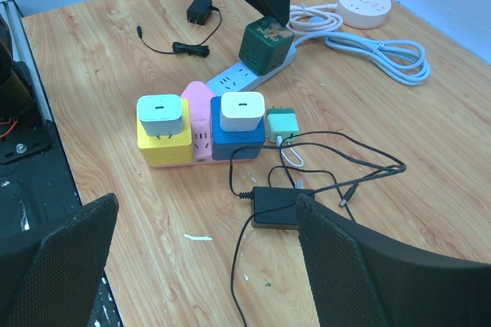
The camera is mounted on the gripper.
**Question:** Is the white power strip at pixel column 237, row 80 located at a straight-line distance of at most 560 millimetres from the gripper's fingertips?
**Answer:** yes

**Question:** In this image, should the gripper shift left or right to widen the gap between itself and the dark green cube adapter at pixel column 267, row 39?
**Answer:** left

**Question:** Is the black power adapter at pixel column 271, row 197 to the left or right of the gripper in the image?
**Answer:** right

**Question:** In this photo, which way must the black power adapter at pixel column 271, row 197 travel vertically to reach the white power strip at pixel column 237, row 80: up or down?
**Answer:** up

